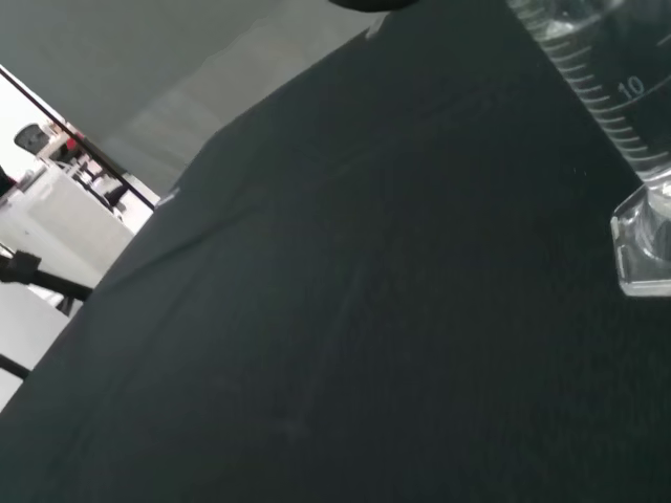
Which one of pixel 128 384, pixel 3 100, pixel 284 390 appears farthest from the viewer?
pixel 3 100

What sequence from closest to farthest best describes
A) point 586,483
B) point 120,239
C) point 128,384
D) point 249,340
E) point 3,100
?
point 586,483
point 249,340
point 128,384
point 120,239
point 3,100

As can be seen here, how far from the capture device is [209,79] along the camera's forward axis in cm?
211.9

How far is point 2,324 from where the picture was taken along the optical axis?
93.57 inches

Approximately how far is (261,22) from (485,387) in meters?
1.86

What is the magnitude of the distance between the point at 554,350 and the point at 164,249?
53.0 cm

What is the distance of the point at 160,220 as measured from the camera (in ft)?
2.62

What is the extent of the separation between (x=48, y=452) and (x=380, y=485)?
34.9 centimetres

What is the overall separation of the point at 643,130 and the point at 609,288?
0.08m

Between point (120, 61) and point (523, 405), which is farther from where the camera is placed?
point (120, 61)

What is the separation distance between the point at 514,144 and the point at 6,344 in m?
2.40

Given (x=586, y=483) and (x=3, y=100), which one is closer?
(x=586, y=483)

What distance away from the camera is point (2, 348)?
7.591 feet

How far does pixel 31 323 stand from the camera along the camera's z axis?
2.48 metres

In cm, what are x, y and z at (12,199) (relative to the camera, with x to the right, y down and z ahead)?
(-129.8, -21.1, 257.3)

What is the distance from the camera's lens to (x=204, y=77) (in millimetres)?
2115

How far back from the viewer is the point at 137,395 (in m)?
0.45

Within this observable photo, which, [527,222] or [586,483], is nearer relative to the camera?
[586,483]

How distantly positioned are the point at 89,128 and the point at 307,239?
2.20 m

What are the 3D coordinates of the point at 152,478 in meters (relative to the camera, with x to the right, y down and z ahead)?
(-0.103, 0.126, 0.360)

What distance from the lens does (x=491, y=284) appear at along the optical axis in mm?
281

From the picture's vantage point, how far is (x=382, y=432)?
10.29 inches

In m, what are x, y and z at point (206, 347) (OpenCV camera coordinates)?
(-0.090, 0.065, 0.436)
